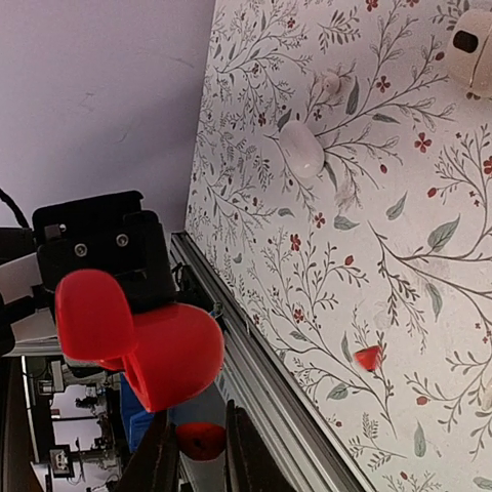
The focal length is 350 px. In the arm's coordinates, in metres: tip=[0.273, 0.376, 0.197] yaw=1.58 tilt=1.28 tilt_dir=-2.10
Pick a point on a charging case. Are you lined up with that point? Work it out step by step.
Charging case: at (478, 69)
Going straight down, the gripper lands at: (491, 330)
Error right in the image ~ 0.024 m, ignoring height (the point only appears left of the landing spot because of the viewpoint)
Error up in the image ~ 0.150 m
Image right, in the arm's axes = (cos(yaw), sin(yaw)) = (cos(1.58), sin(1.58)) = (-0.009, 1.000)
Image up, in the arm's axes = (-sin(yaw), cos(yaw)) = (-1.000, -0.009)
Move = error right * image right + error up * image up = 0.024 * (-0.009, 1.000) + 0.150 * (-1.000, -0.009) = (-0.150, 0.023) m
Goal = tip + move = (0.273, 0.376) + (-0.150, 0.023) = (0.123, 0.399) m
Length of the move = sqrt((-0.150)**2 + 0.023**2) = 0.152 m
Lined up (within 0.02 m)? 0.152 >= 0.02, so no
